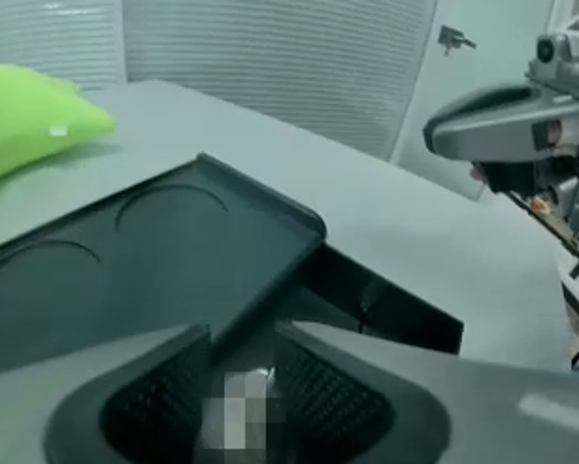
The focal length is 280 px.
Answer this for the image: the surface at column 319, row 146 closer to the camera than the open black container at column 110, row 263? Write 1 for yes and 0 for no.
0
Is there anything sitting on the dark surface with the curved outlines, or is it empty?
The visible part of it is empty.
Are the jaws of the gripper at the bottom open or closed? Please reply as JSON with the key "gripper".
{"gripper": "open"}
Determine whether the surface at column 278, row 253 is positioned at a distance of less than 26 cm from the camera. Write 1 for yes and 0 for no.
1
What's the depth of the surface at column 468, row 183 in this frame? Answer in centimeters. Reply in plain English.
Roughly 146.9 cm from the viewpoint.
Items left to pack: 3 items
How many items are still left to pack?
3 items
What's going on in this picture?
A gripper reaches over a pale table holding a dark tray-like piece, a black box and a bright green cushion-like object, with another piece of robotic equipment off to the right.
